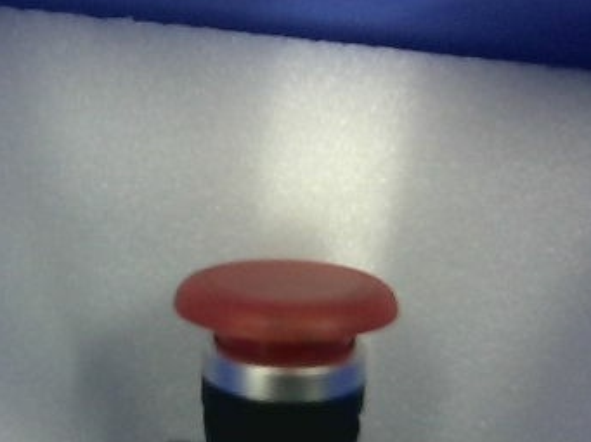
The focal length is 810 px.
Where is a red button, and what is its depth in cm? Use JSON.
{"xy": [285, 314], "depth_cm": 13.1}
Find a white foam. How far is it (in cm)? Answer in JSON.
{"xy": [562, 222], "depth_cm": 16.1}
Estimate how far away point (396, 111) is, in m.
0.156
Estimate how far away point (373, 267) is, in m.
0.164
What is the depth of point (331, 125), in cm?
15.7
